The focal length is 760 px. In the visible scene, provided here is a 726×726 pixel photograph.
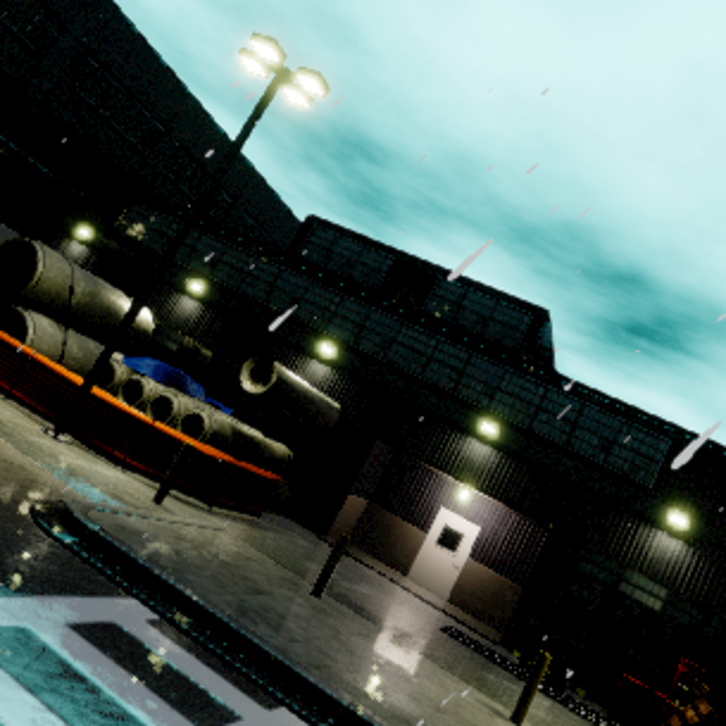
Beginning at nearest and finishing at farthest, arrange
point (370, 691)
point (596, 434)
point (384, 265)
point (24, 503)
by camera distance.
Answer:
1. point (370, 691)
2. point (24, 503)
3. point (596, 434)
4. point (384, 265)

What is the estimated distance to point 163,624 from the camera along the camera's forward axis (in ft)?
31.5

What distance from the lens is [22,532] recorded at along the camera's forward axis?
1023 centimetres

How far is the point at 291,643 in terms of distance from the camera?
416 inches

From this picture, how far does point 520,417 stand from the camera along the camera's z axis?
2358cm

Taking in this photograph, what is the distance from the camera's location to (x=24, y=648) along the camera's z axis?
7.15m

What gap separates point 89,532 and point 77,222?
23.1 meters

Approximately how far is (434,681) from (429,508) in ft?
42.3

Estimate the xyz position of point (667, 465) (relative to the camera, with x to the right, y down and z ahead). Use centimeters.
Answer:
(882, 289, 2174)

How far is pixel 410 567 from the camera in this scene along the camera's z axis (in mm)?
25254

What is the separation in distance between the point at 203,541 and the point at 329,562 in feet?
7.57

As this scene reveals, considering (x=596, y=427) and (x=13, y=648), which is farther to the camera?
(x=596, y=427)

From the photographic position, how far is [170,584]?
10.3 meters

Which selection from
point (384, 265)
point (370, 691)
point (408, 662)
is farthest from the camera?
point (384, 265)

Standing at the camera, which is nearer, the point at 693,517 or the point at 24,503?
the point at 24,503

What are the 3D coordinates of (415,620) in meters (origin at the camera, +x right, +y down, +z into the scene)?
(1.31, 6.02, 18.58)

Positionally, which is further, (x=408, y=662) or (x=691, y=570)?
(x=691, y=570)

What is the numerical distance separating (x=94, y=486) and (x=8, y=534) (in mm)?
4565

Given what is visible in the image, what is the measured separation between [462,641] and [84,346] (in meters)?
13.5

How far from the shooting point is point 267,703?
8891 mm

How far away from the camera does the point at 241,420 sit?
26358 mm

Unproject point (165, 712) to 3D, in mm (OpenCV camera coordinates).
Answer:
(-1767, 3150, 7354)

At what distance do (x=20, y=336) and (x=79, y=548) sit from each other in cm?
1413
